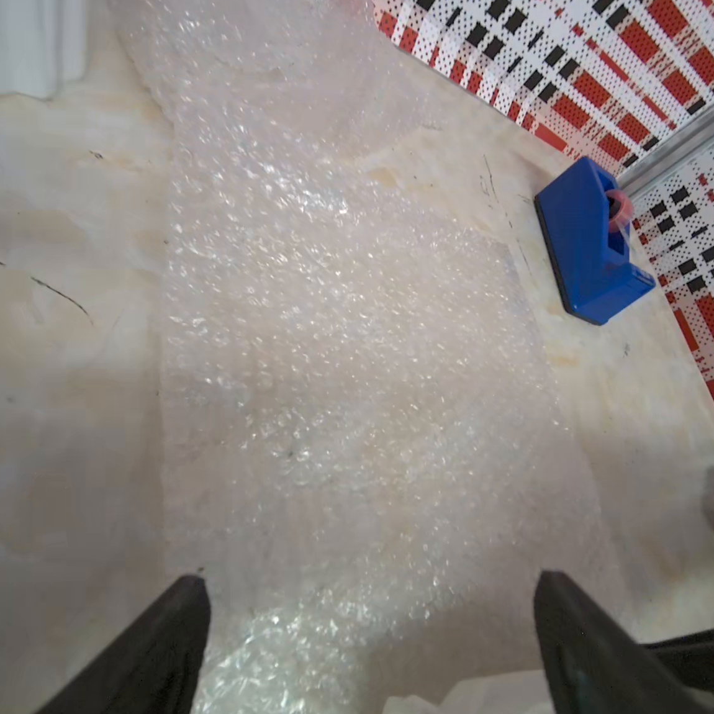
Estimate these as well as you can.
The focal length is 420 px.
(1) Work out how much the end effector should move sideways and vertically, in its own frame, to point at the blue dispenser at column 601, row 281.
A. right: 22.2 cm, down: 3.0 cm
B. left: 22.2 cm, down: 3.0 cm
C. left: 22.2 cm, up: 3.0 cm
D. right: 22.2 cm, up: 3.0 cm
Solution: A
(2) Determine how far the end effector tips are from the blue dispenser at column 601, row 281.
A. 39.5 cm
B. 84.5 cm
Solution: A
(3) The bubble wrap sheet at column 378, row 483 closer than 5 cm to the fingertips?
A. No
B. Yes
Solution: A
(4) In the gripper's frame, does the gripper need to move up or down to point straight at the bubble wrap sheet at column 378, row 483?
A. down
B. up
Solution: A
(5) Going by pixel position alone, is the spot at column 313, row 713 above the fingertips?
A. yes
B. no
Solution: B
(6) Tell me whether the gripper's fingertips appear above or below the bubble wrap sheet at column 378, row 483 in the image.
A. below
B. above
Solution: A
